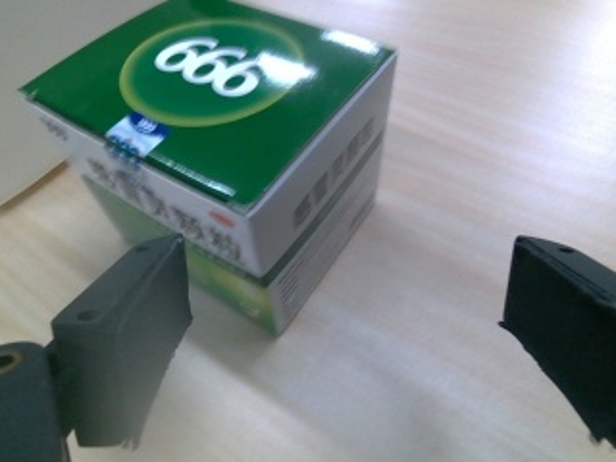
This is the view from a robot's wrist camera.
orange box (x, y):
not in this picture
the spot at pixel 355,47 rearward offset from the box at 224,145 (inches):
0.9
